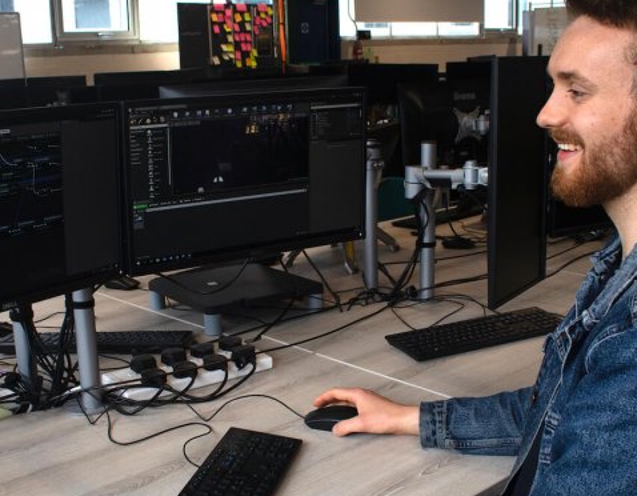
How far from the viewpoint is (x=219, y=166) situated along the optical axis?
201cm

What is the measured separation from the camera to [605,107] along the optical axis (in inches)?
45.1

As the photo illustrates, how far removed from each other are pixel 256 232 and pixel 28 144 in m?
0.65

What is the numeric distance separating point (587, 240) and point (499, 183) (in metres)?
1.27

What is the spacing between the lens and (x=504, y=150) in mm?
1911

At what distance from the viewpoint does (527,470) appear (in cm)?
129

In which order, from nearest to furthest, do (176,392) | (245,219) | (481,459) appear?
1. (481,459)
2. (176,392)
3. (245,219)

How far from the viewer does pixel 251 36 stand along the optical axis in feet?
27.0

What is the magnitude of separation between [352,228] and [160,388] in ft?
2.40

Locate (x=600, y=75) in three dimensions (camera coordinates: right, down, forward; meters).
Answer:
(0.35, -0.22, 1.15)

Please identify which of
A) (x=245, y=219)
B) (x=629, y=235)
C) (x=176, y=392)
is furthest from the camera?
(x=245, y=219)

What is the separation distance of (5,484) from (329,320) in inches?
38.8

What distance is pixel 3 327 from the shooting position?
6.94ft

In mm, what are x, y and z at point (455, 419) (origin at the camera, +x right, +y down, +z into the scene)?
(223, 280, 1488)

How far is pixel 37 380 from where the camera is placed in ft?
5.67

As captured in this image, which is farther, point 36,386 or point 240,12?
point 240,12

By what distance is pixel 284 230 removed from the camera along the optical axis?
7.04 feet

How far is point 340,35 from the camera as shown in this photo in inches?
365

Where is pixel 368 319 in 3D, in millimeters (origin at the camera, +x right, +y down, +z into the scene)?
(122, 175, 2228)

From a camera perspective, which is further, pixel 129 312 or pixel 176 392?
pixel 129 312

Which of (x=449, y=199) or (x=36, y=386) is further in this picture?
(x=449, y=199)

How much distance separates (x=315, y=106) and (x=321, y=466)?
98 cm

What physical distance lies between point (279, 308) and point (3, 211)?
2.93 ft
